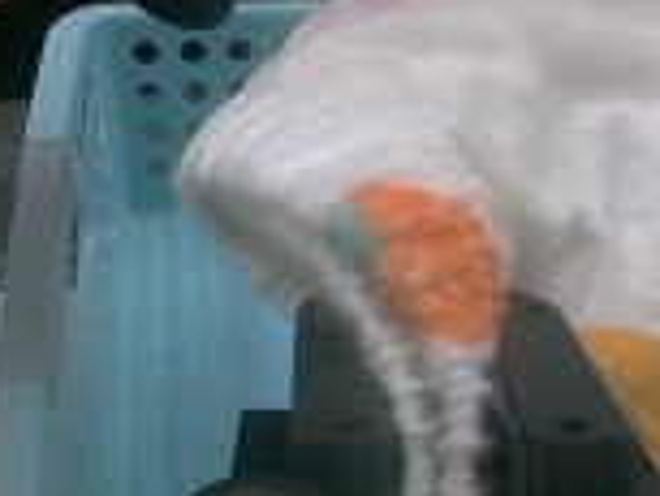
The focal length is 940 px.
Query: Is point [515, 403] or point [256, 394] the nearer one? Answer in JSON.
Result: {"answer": "point [515, 403]"}
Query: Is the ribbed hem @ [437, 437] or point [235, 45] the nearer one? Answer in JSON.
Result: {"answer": "ribbed hem @ [437, 437]"}
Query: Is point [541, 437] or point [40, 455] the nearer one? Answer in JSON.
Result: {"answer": "point [541, 437]"}
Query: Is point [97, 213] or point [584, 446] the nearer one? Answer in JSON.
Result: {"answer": "point [584, 446]"}
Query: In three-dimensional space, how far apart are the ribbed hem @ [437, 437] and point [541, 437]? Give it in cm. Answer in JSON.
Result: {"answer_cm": 1.2}
